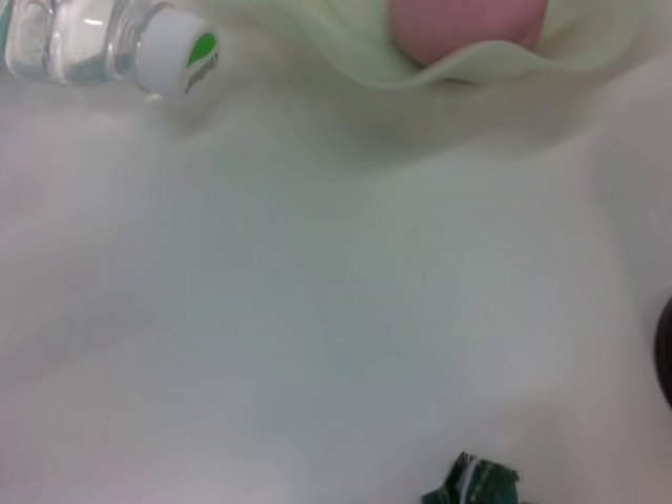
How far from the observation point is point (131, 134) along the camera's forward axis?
0.26 metres

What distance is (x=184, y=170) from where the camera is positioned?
256 millimetres

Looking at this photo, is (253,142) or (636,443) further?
(253,142)

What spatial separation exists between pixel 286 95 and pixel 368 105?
0.04 meters

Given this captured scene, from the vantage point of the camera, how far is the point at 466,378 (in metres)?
0.22

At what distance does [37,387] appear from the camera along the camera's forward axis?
0.709ft

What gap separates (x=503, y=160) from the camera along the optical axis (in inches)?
10.33

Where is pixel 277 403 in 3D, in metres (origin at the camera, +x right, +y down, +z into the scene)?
(-0.022, 0.051, 0.217)

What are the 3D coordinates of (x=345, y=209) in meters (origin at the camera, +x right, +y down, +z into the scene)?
(0.001, -0.017, 0.251)

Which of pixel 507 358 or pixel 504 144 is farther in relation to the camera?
pixel 504 144

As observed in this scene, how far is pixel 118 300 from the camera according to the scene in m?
0.23

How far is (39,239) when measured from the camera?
24.0 cm

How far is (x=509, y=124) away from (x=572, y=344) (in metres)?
0.10

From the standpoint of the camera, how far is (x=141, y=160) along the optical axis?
257mm

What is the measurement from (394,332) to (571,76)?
0.14 m

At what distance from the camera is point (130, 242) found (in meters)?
0.24

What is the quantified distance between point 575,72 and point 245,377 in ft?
0.64

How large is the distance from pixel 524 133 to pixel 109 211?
17.1 centimetres

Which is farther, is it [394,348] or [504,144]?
[504,144]

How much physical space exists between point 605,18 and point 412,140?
0.11m

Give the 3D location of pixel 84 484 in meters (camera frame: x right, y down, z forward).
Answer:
(-0.082, 0.073, 0.203)
